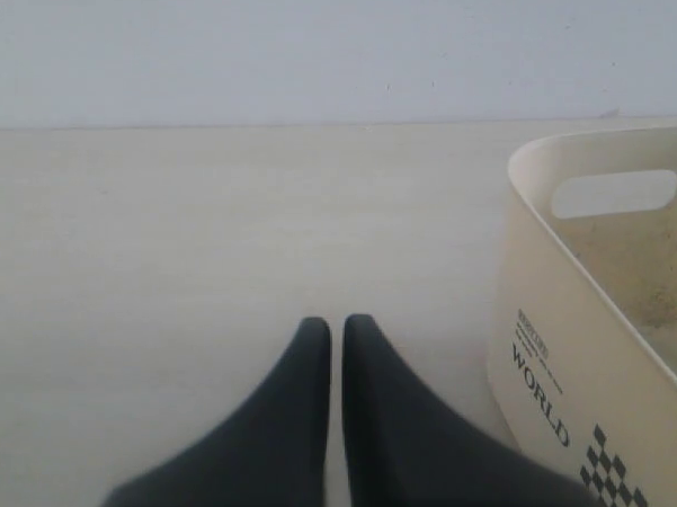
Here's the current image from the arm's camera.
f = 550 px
The estimated depth of pixel column 641, row 59 from the camera is 0.643m.
The depth at pixel column 230, row 361 is 0.368m.
The distance from the camera to pixel column 172, row 36 is 0.606m.
The distance from the camera to pixel column 470, row 469 is 0.063m.
Between pixel column 505, row 341 and pixel column 230, row 145, the one that lies farther from the camera is pixel column 230, row 145.
Looking through the camera, pixel column 162, row 370 is about 0.362m away.
The Euclidean distance from pixel column 162, row 370 to pixel column 172, row 36 measures 0.403m.
